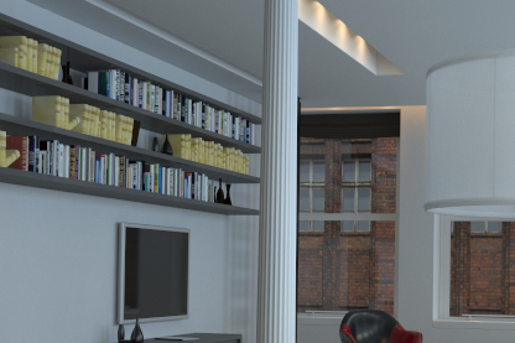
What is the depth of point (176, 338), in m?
9.271
